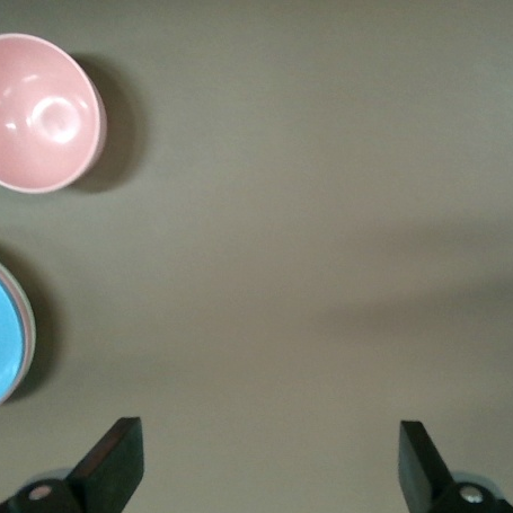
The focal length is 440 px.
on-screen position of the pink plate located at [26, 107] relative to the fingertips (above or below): Above.
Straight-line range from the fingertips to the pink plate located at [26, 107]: 0.431 m.
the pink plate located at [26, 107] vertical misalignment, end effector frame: Up 0.190 m.
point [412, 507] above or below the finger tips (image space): Below.
